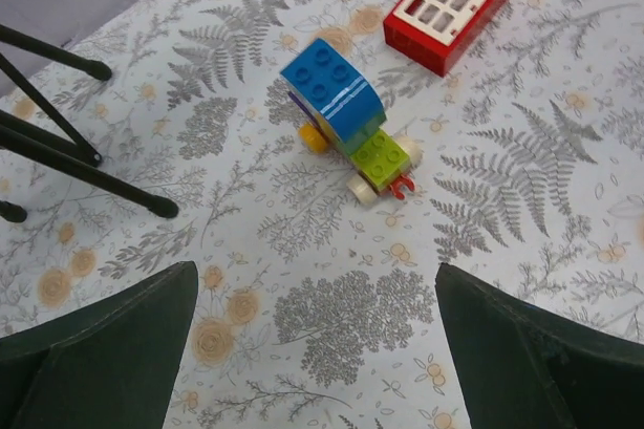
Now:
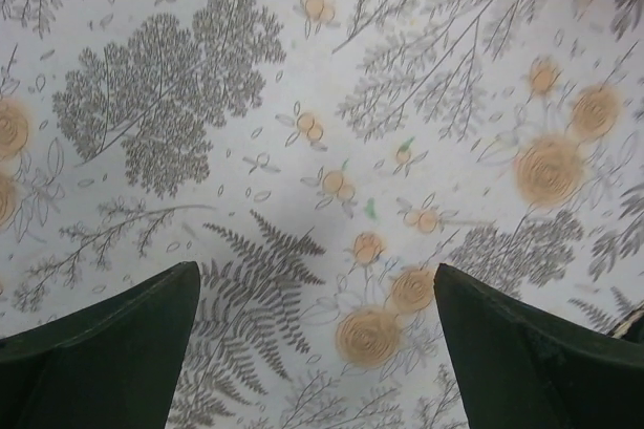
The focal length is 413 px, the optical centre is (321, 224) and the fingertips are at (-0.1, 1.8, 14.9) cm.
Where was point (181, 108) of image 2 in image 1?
[352, 331]
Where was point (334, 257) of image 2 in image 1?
out of view
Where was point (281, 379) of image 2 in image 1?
out of view
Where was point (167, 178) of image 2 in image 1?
[326, 374]
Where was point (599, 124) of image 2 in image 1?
out of view
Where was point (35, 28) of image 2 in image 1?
[284, 257]
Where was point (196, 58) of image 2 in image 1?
[372, 303]
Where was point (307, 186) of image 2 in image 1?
[422, 416]
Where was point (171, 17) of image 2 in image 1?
[365, 274]
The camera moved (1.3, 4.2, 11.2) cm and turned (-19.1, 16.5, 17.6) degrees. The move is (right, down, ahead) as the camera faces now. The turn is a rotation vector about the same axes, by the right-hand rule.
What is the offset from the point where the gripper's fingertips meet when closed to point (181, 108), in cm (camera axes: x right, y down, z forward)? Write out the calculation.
Match in image 1: (352, 331)
Lens distortion: small
Corrected for the turn = (352, 331) rotated by (19.1, -16.5, -17.6) degrees = (243, 197)
Disparity in y = 197 − 108 = 89 px
Pixels from centre = 197 − 224 = -27 px
Depth = (focal length × move down − pixels from centre × move ahead) / disparity = (413 × 4.2 − (-27) × 11.2) / 89 = (1734.6 − (-302.4)) / 89 = 2037 / 89 = 22.9 cm
Right of the camera = (x − centre x) × depth / focal length = (181 − 321) × 22.9 / 413 = -7.8 cm
Down from the camera = (y − centre y) × depth / focal length = (108 − 224) × 22.9 / 413 = -6.4 cm
Offset = (right, down, depth) − fingertips = (-7.8, -6.4, 22.9) − (-0.1, 1.8, 14.9) = (-7.7, -8.2, 8.0) cm
Is that point where the fingertips would close? no
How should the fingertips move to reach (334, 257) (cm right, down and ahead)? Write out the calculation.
Match in image 1: out of view, so can't triangulate
Depth by eye ≈ 24.4 cm
Right of the camera = (x − centre x) × depth / focal length = (334 − 321) × 24.4 / 413 = 0.8 cm
Down from the camera = (y − centre y) × depth / focal length = (257 − 224) × 24.4 / 413 = 1.9 cm
Offset = (right, down, depth) − fingertips = (0.8, 1.9, 24.4) − (-0.1, 1.8, 14.9) = (0.9, 0.1, 9.5) cm
Is that point where the fingertips would close? no
